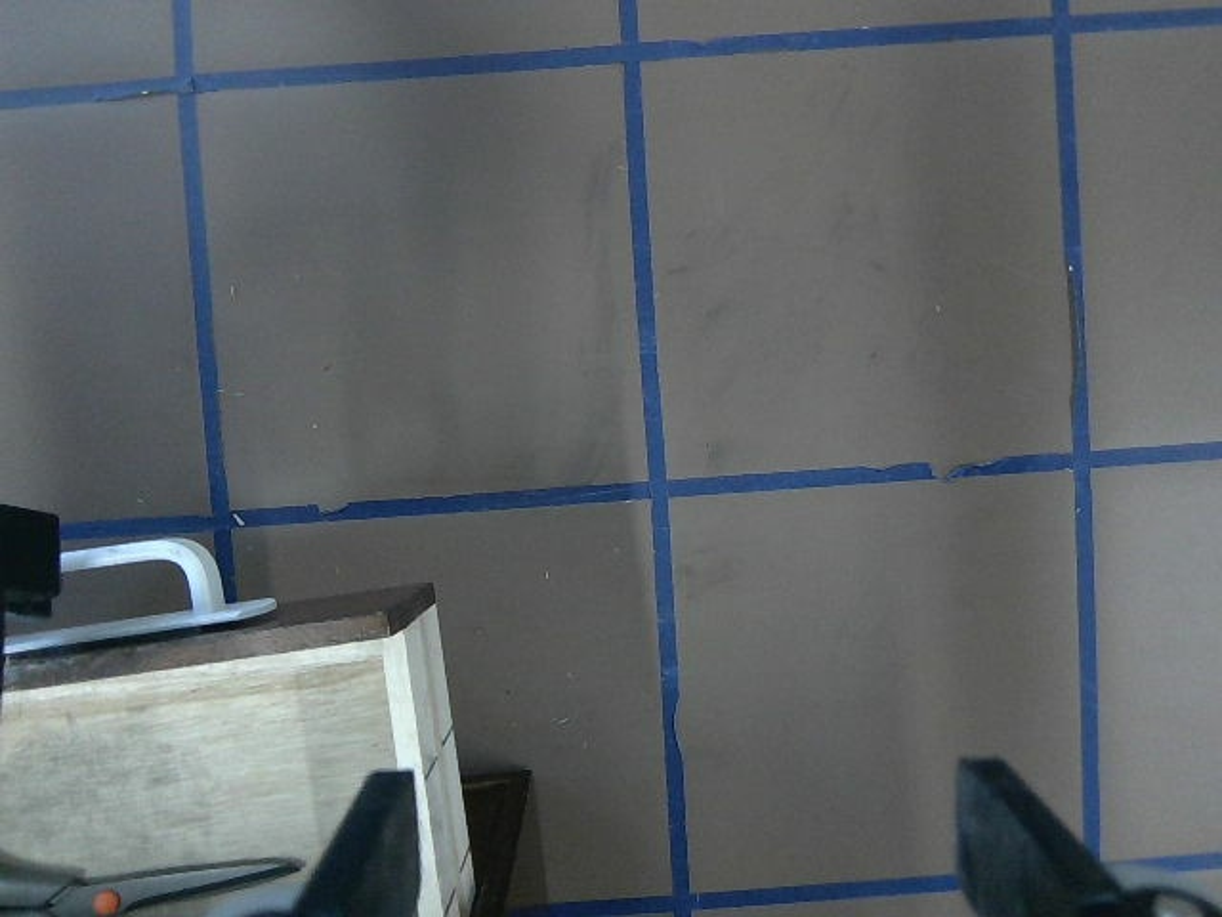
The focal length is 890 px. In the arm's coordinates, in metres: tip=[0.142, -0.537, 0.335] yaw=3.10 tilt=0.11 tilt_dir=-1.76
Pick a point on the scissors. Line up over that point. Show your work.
Scissors: pixel (31, 889)
Where the gripper would land: (633, 568)
Gap right in the image ≈ -0.262 m
Gap up in the image ≈ -0.118 m
Image right, in the arm's axes = (cos(yaw), sin(yaw)) = (cos(3.10), sin(3.10)) = (-0.999, 0.042)
Image up, in the arm's axes = (-sin(yaw), cos(yaw)) = (-0.042, -0.999)
Move = gap right × image right + gap up × image up = -0.262 × (-0.999, 0.042) + (-0.118) × (-0.042, -0.999) = (0.267, 0.107) m
New position = tip + move = (0.142, -0.537) + (0.267, 0.107) = (0.409, -0.430) m
Distance to move = √(0.267² + 0.107²) = 0.288 m
Lined up already (within 0.02 m)? 0.288 ≥ 0.02, so no
